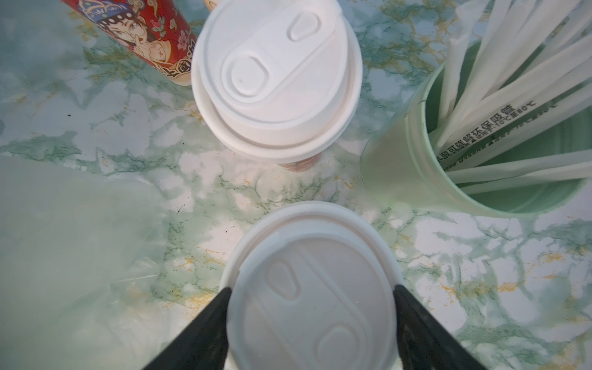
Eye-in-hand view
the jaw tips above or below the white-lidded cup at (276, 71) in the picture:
below
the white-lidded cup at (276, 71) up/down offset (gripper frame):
3.4 inches up
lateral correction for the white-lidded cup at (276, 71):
left
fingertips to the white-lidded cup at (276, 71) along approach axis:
1.9 inches
